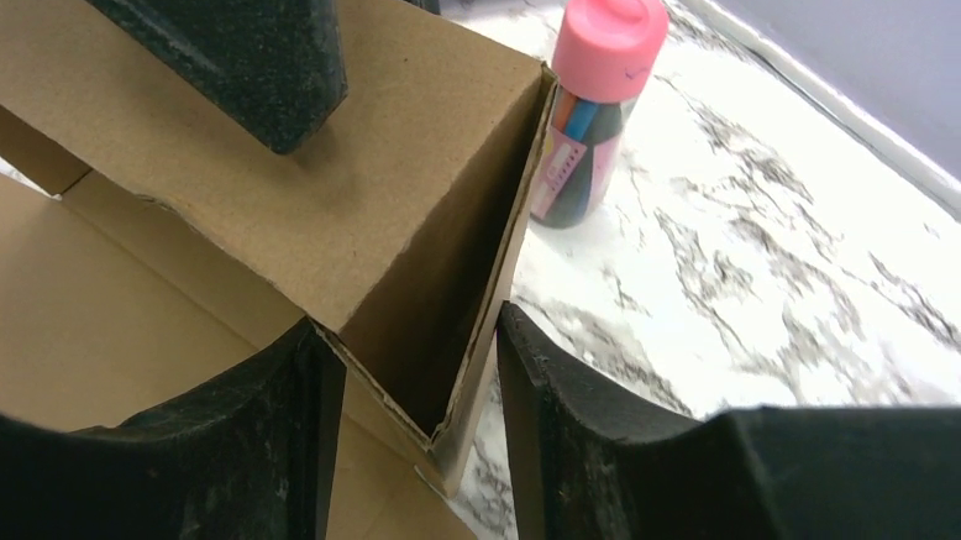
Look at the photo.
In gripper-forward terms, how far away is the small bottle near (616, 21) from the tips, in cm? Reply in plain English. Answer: Along where the gripper points, the separation between its tips and the small bottle is 11.9 cm.
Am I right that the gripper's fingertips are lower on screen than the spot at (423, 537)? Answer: No.
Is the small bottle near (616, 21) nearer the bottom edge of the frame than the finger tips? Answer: No.
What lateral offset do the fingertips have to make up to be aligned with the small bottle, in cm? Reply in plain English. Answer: Measured left/right from the fingertips, the small bottle sits 7.4 cm to the right.
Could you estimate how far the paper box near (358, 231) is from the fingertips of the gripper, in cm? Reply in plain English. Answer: The paper box near (358, 231) lies roughly 7.1 cm from the fingertips.
